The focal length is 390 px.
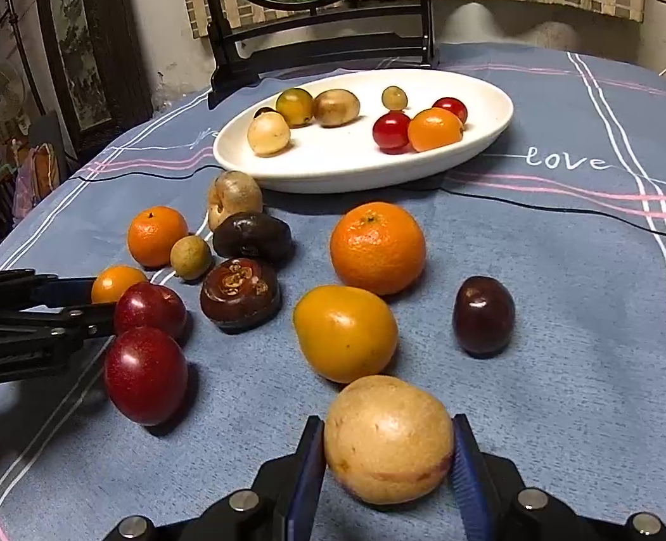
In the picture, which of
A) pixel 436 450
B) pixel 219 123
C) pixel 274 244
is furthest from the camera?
pixel 219 123

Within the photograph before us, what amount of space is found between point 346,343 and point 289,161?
8.70 inches

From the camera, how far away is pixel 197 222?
0.289 meters

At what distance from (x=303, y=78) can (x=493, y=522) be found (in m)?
0.624

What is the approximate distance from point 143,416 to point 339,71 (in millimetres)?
573

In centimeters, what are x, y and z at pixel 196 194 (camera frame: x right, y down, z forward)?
(-12.0, -6.8, 32.2)

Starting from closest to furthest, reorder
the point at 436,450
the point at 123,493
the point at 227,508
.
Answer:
1. the point at 227,508
2. the point at 436,450
3. the point at 123,493

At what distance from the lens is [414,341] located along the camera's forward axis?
16.4cm

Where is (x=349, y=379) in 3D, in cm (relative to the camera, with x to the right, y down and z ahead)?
(0.6, 4.1, 14.3)

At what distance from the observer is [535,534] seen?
0.182ft

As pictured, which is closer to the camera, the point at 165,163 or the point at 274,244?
the point at 274,244

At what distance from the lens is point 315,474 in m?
0.095

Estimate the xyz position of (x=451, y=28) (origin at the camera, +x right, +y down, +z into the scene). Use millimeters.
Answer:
(319, -747, 978)

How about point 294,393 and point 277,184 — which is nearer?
point 294,393

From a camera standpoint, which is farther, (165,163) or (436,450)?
(165,163)

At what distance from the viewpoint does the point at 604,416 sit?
0.114 metres

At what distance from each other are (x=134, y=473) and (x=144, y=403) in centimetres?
3.6

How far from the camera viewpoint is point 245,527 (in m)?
0.066

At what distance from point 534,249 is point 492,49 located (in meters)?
0.543

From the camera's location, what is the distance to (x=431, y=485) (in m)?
0.096

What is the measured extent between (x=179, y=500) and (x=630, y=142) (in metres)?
0.406

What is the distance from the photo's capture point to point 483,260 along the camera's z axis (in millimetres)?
190

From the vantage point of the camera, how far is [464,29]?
3.158 feet
